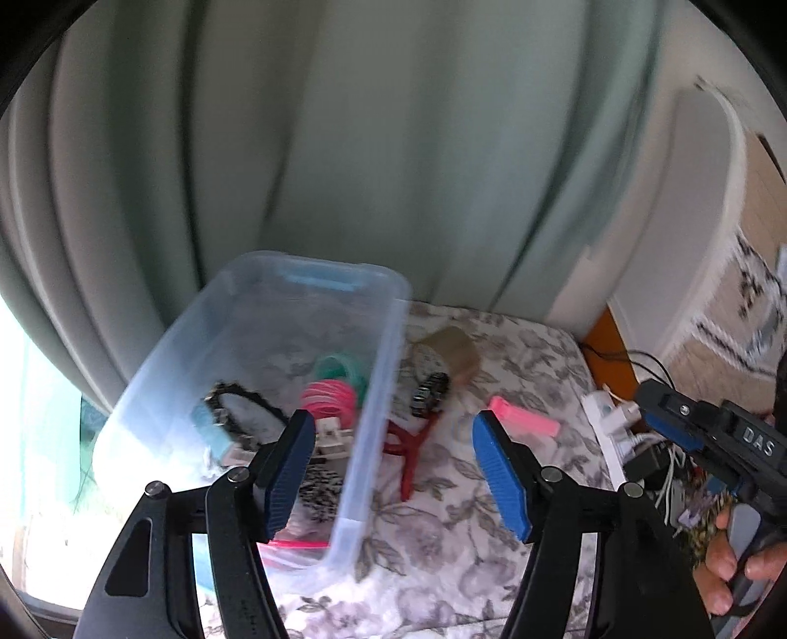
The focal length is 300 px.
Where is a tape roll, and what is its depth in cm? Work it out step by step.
Position in the image: (446, 351)
Edges: (431, 334), (457, 385)
Span in the image = √((457 − 431)² + (385 − 334)²) = 57 px
True span ≈ 7.1 cm
Distance from the camera = focal length × true span / span in the image = 300 × 7.1 / 57 = 37.4 cm
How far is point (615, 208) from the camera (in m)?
0.298
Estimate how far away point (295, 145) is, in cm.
31.1
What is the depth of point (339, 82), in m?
0.246
